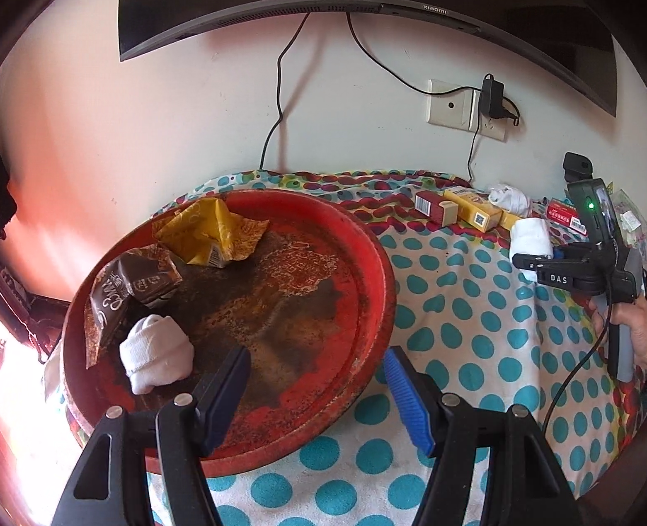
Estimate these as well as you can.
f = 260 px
Input: Going by depth from the camera, is the worn red tray at x=383, y=284 the nearer one relative to the surface at x=197, y=128? (Y/N)
Output: Y
Input: How far away from the viewer does the brown snack packet at x=130, y=284 sit? I need it in cm. Tell me briefly.
Output: Around 15.7 cm.
Input: What's the depth of the rolled white sock at x=156, y=359 in this frame? I need it in cm. Tell me briefly.
Output: Approximately 13.6 cm.
Input: Tell me which of the surface at x=437, y=129 and the surface at x=201, y=350 is more distant from the lens. Tell me briefly.
Output: That's the surface at x=437, y=129.
Input: If you stretched a string from the brown snack packet at x=130, y=284 straight to the worn red tray at x=383, y=284, how long would it be? I need it in cm. Tell me briefly.
Output: About 20.0 cm apart.
Input: Depth comparison between the surface at x=412, y=141 and the surface at x=191, y=356: which is farther? Tell me briefly.
Output: That would be the surface at x=412, y=141.
Input: What's the z-distance of the surface at x=479, y=460 from the camera? I need it in cm. Tell me briefly.
Output: Depth: 11.0 cm.
